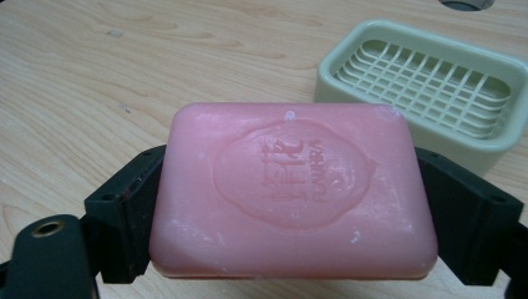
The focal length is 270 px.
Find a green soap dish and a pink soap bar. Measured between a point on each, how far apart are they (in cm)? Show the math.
Green soap dish: at (453, 84), depth ≈ 19.0 cm
Pink soap bar: at (292, 201), depth ≈ 7.2 cm
Offset across the image ≈ 14.1 cm
Depth offset = 19.0 - 7.2 = 11.8 cm
Total distance = √(offset across the image² + depth offset²) = √(14.1² + 11.8²) = 18.4 cm
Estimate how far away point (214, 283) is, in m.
0.149
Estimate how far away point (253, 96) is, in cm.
22.4
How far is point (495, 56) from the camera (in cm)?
17.8
